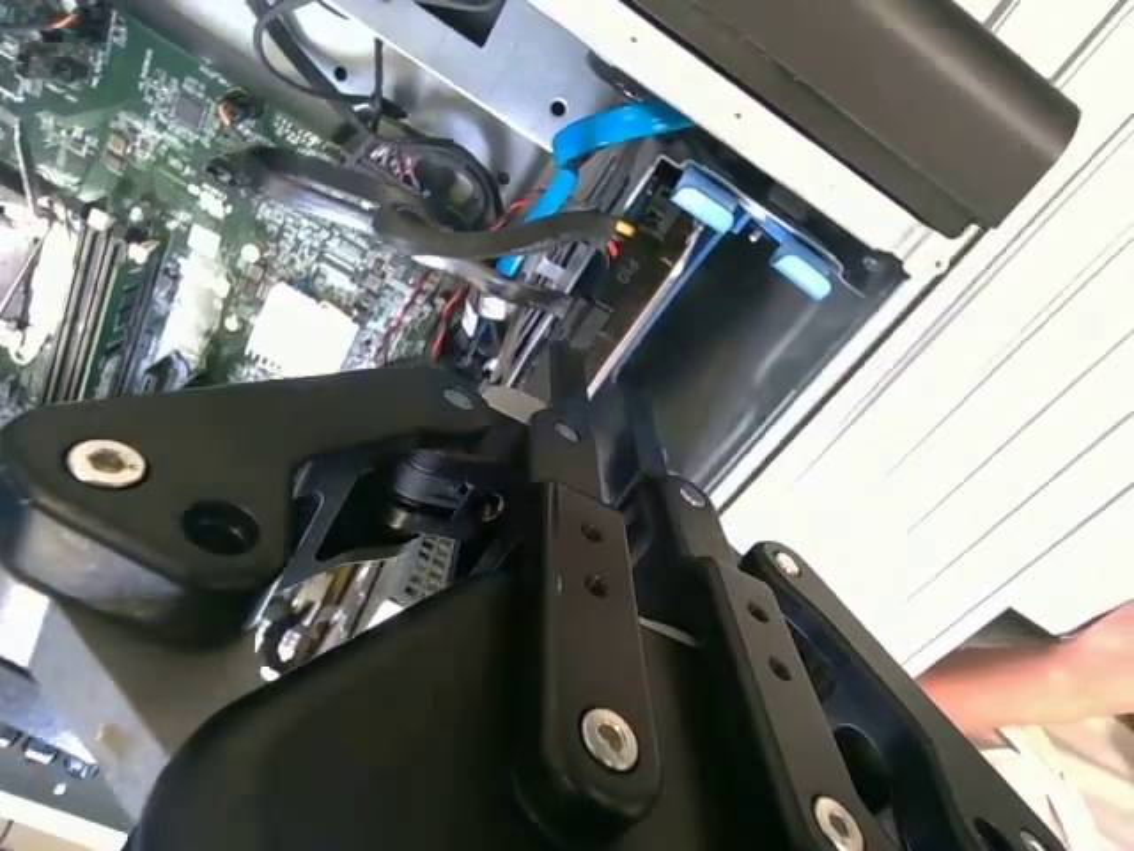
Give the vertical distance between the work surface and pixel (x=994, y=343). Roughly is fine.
About 0 cm.
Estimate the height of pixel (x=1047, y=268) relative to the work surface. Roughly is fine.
About 0 cm.
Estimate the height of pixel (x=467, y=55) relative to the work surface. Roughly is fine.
About 9 cm.
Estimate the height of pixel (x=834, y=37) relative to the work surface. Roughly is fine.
About 16 cm.
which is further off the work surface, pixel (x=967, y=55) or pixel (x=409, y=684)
Pixel (x=409, y=684).
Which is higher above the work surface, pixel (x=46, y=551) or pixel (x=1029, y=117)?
Pixel (x=46, y=551).
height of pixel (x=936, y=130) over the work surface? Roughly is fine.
About 16 cm.
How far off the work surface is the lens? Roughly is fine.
About 33 cm.
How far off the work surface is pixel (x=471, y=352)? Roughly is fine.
About 6 cm.
